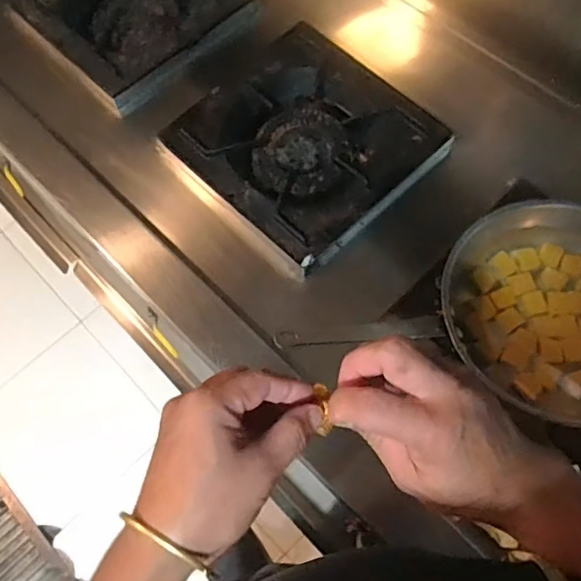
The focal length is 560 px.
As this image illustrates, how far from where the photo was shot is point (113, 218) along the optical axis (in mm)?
746

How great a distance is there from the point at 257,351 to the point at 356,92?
409mm

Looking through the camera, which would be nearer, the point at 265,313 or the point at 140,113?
the point at 265,313

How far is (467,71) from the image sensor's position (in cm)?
88.5

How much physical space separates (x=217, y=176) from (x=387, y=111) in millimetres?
254

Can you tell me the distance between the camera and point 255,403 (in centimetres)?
34.6

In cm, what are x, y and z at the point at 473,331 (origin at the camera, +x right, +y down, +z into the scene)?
(20.5, 4.6, 62.6)

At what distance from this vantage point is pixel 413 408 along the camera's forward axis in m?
0.321

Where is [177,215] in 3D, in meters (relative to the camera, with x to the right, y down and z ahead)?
(-0.156, -0.105, 0.773)

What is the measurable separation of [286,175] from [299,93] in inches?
4.97

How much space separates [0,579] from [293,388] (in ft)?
4.243

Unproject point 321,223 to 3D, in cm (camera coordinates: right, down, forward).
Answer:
(4.1, -8.8, 73.4)

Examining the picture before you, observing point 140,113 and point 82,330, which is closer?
point 140,113

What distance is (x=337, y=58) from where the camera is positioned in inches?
32.40

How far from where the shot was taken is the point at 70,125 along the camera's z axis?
83.0 centimetres

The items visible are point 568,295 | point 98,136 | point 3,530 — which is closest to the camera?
point 568,295

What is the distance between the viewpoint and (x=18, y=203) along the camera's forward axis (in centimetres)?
101.6

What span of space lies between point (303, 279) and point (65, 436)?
971mm

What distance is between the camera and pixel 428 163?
2.554 feet

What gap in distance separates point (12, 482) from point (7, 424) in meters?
0.142

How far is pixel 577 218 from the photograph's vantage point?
0.663 m

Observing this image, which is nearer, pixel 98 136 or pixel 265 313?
pixel 265 313

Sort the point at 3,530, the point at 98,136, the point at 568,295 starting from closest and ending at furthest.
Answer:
the point at 568,295, the point at 98,136, the point at 3,530
